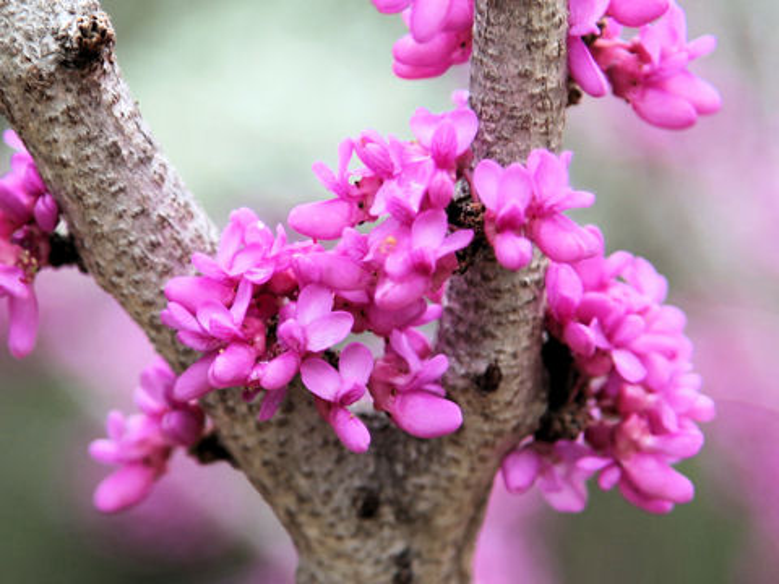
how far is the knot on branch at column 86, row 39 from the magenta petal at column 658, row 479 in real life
approx 8 cm

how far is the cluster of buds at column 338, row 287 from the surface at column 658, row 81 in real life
approx 5 cm

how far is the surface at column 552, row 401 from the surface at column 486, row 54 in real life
approx 5 cm

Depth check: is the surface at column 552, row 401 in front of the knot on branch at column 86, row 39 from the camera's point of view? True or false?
false

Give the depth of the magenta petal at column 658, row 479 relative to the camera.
I'd estimate 17 cm.

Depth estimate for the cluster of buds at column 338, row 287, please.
Looks like 15 cm.

